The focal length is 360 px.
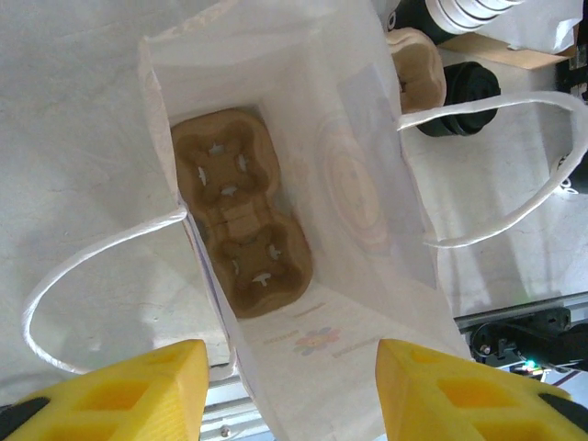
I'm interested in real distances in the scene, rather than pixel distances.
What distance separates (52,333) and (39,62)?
0.273m

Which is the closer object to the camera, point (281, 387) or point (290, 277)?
point (281, 387)

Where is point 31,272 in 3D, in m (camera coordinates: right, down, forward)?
(-0.259, 0.051, 0.359)

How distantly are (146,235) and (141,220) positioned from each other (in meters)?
0.017

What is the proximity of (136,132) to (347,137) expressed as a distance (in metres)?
0.250

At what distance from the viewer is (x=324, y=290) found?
0.383 meters

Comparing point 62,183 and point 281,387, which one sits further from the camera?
point 62,183

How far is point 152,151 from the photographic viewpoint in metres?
0.390

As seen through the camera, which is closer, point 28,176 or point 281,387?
point 281,387

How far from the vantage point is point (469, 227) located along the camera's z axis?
0.534 m

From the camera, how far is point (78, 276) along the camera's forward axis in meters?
0.373

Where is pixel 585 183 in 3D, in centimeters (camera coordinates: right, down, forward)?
(44.3, -5.7, 53.2)

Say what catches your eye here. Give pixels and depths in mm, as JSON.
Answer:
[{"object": "brown cardboard cup carrier", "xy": [241, 209], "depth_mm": 374}]

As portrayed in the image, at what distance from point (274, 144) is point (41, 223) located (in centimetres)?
24.9

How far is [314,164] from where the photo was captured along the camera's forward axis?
31.2 centimetres

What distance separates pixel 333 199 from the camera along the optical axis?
30.3cm

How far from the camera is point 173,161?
0.500ft

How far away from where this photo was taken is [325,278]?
38.4 centimetres
